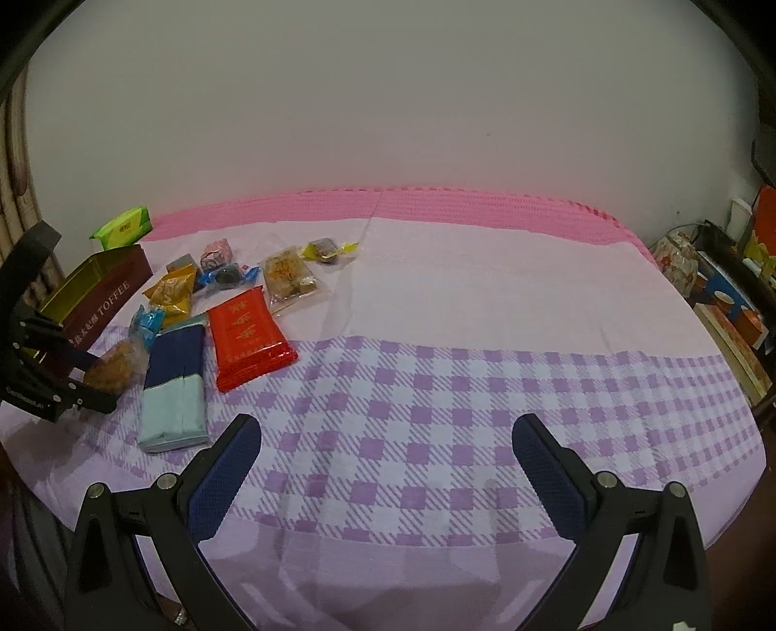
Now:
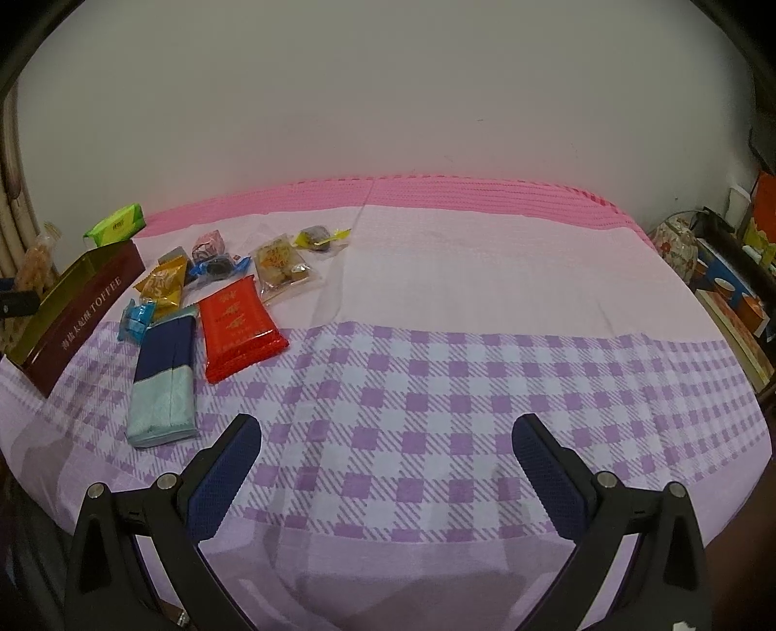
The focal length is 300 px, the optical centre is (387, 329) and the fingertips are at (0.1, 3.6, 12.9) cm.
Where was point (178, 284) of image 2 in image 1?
[187, 291]
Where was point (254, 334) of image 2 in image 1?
[265, 345]
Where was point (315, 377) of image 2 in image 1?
[323, 389]
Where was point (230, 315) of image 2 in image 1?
[240, 325]
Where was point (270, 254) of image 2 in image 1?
[279, 265]
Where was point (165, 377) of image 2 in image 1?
[176, 384]
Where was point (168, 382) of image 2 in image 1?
[179, 390]
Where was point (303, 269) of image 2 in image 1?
[311, 282]
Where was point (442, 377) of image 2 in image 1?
[445, 392]
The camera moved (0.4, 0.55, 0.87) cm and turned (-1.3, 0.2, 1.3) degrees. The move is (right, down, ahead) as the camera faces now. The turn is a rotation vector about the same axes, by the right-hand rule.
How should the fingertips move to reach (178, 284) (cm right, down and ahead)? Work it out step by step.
Match in image 1: (187, 291)
Lens distortion: too large to triangulate
Estimated depth: about 24.1 cm
Right of the camera: about -20.5 cm
Down from the camera: about -4.5 cm
From the fingertips = (right, down, depth) - fingertips = (-20.5, -4.5, 24.1) - (0.1, 3.6, 12.9) = (-20.6, -8.1, 11.2) cm
Is that point where the fingertips would close? no
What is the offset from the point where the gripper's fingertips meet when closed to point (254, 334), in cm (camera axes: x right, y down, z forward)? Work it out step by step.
Match in image 1: (265, 345)
Lens distortion: too large to triangulate
Estimated depth: about 19.4 cm
Right of the camera: about -9.2 cm
Down from the camera: about 0.3 cm
From the fingertips = (right, down, depth) - fingertips = (-9.2, 0.3, 19.4) - (0.1, 3.6, 12.9) = (-9.3, -3.3, 6.5) cm
Is that point where the fingertips would close? no
